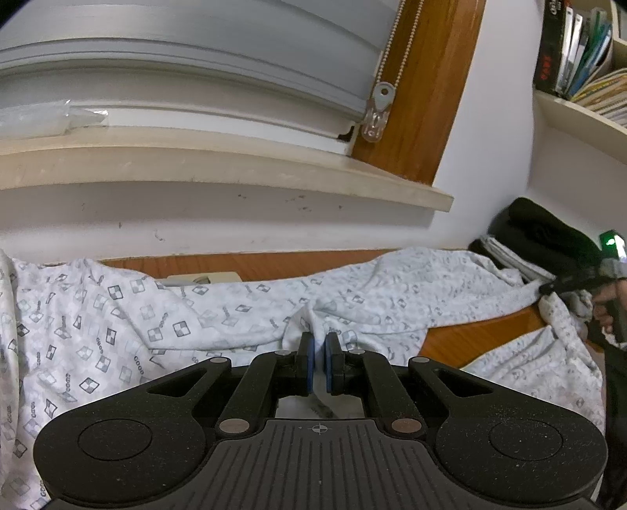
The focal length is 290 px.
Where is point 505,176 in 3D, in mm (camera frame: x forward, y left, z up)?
(594, -442, 215)

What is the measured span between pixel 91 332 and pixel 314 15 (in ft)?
1.256

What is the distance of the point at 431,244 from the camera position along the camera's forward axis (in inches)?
20.47

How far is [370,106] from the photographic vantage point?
0.366 m

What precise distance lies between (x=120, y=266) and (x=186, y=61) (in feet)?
0.688

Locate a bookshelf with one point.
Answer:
(580, 59)

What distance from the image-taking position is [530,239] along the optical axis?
0.560 m

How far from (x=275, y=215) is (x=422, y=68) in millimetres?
283

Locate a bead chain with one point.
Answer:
[407, 48]

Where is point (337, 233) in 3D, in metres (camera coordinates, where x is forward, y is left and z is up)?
(0.374, -0.020, 0.041)

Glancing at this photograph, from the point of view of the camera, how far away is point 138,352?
0.134 meters

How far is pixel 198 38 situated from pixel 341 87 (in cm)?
19.6

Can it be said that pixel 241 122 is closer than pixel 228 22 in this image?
No

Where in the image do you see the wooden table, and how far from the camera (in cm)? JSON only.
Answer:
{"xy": [463, 337], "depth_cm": 28.1}

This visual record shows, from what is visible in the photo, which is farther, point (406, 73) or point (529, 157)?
point (529, 157)

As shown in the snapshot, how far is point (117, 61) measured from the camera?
179 mm

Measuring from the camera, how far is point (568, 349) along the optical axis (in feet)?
0.975

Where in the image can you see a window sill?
[235,169]

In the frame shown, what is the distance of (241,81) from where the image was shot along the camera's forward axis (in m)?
0.271

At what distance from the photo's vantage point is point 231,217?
281 millimetres

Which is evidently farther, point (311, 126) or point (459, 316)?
point (311, 126)
